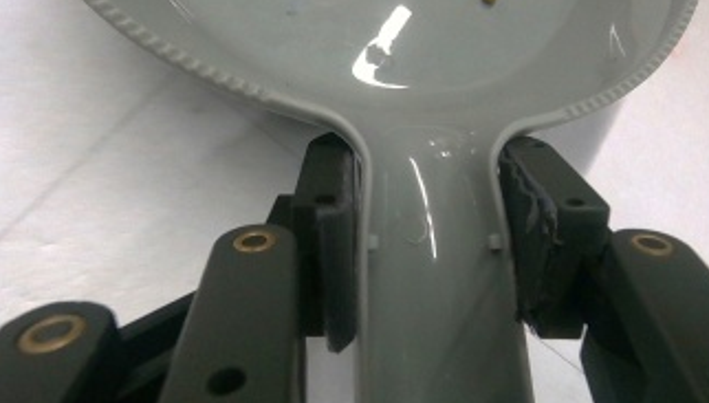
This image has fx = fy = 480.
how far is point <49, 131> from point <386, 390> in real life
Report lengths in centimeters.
10.4 cm
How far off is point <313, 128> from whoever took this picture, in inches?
5.3 in
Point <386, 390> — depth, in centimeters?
8.0 cm
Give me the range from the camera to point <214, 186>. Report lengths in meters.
0.127 m
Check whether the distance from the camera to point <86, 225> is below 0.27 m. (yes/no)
Yes
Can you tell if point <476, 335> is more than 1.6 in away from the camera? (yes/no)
Yes
